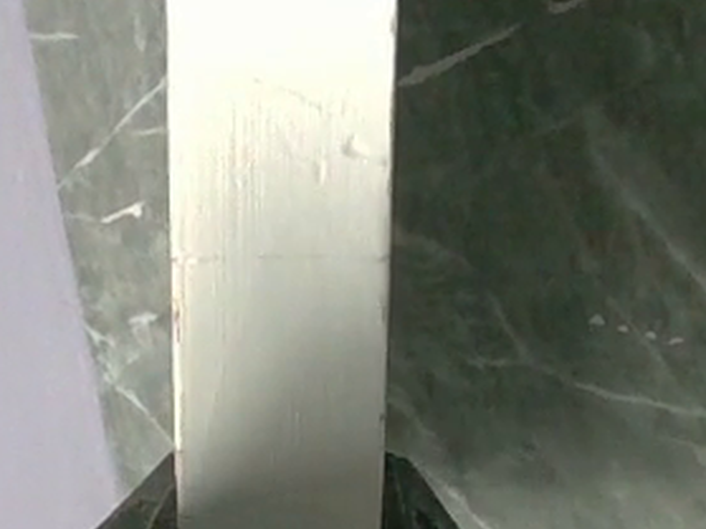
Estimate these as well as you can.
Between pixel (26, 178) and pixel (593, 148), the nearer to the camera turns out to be pixel (593, 148).
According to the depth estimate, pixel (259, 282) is 11.1 cm from the camera.
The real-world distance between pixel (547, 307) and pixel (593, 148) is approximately 5.7 cm.
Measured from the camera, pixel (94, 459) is 65.1 cm away.
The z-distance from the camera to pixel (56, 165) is 65.8 cm.
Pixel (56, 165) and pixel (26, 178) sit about 2.0 cm from each other.
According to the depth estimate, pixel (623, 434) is 35.3 cm from the camera.
